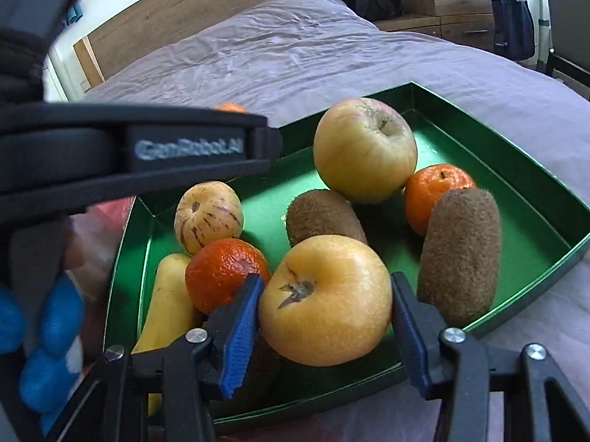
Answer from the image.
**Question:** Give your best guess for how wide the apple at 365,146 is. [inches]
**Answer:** About 2.5 inches.

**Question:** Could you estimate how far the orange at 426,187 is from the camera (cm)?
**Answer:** I'd estimate 15.0 centimeters.

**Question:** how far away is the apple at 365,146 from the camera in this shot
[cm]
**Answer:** The depth is 15.6 centimeters.

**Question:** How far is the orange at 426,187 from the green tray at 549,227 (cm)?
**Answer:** Best guess: 9.0 centimeters.

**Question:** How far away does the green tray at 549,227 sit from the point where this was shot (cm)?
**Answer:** Around 14.2 centimeters.

